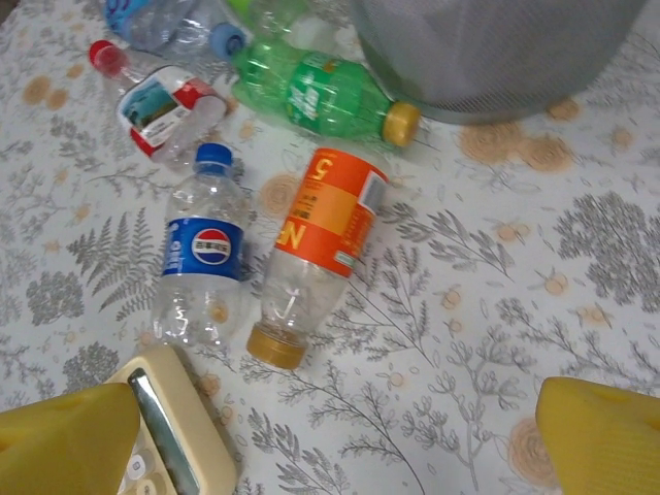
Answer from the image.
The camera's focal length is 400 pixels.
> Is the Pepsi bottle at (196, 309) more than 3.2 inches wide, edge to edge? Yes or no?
no
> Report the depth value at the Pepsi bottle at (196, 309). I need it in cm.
The camera is separated from the Pepsi bottle at (196, 309) by 28.1 centimeters.
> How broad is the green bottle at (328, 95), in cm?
The true width of the green bottle at (328, 95) is 5.5 centimeters.
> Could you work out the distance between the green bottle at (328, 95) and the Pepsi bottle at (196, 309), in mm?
A straight line from the green bottle at (328, 95) to the Pepsi bottle at (196, 309) would be 179 millimeters long.
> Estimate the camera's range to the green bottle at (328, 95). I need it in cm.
The green bottle at (328, 95) has a depth from the camera of 29.0 centimeters.
